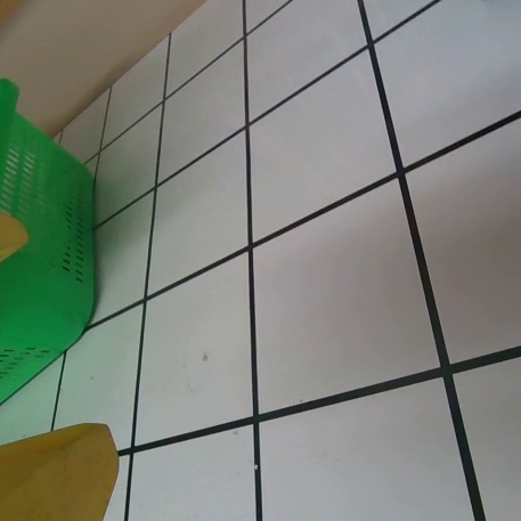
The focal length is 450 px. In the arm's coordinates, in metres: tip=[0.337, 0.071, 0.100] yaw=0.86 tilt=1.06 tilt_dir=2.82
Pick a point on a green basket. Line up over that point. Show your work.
Green basket: at (27, 308)
Spot straight below the gripper: (476, 470)
Gap right in the picture ~ -0.263 m
Gap up in the picture ~ 0.110 m
Picture right, in the arm's axes = (cos(yaw), sin(yaw)) = (cos(0.86), sin(0.86)) = (0.652, 0.758)
Picture up, in the arm's axes = (-sin(yaw), cos(yaw)) = (-0.758, 0.652)
Move = gap right * picture right + gap up * picture up = -0.263 * (0.652, 0.758) + 0.110 * (-0.758, 0.652) = (-0.255, -0.128) m
Target = tip + move = (0.337, 0.071) + (-0.255, -0.128) = (0.082, -0.057) m
Distance to move = sqrt((-0.255)**2 + (-0.128)**2) = 0.285 m
Already lined up (within 0.02 m)? 0.285 >= 0.02, so no
